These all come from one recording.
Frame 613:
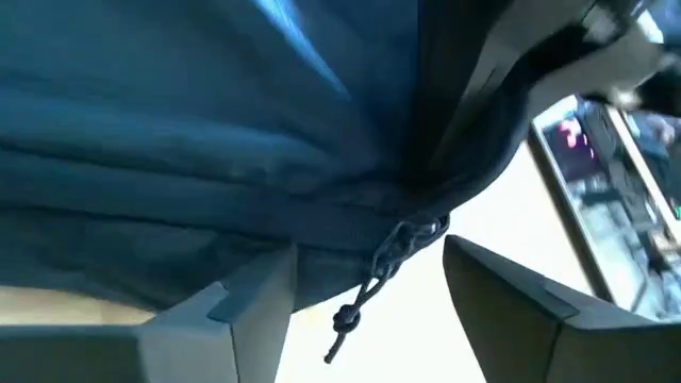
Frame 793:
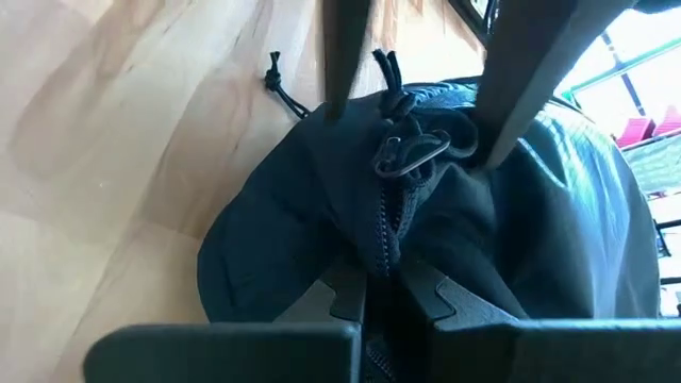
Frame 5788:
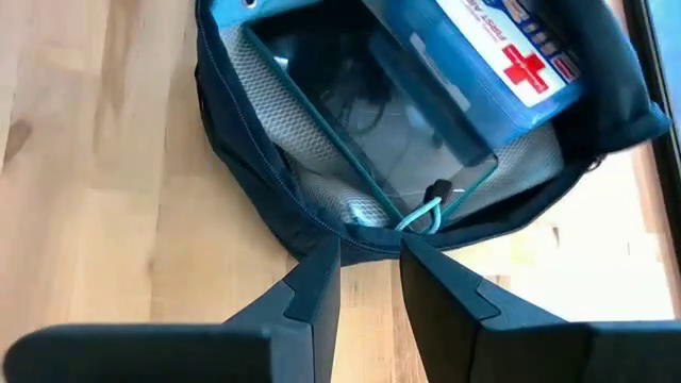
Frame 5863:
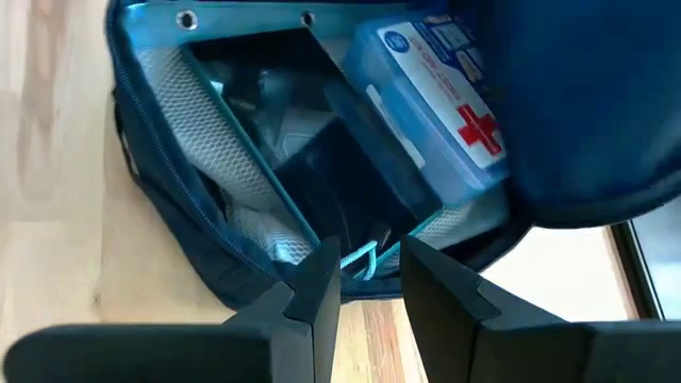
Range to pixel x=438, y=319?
7.5 centimeters
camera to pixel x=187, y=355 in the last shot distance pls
3.5 centimeters
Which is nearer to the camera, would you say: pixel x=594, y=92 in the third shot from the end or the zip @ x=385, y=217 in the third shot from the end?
the zip @ x=385, y=217 in the third shot from the end
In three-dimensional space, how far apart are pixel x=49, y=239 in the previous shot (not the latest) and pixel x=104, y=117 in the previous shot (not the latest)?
8.5 centimeters
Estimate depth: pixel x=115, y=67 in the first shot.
10.7 centimeters
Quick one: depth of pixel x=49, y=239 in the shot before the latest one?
20.6 centimeters
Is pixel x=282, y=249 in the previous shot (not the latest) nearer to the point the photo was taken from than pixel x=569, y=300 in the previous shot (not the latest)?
yep
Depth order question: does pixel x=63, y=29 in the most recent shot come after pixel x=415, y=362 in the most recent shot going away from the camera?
nope
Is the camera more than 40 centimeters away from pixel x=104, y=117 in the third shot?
nope
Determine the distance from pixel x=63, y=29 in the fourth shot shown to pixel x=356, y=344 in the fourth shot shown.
30.8 centimeters
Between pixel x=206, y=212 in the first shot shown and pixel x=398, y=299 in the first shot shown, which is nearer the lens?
pixel x=206, y=212 in the first shot shown
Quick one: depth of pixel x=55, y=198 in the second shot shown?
11.2 centimeters
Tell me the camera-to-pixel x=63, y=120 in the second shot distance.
12.0 centimeters
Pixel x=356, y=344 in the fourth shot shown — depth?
26.6 centimeters
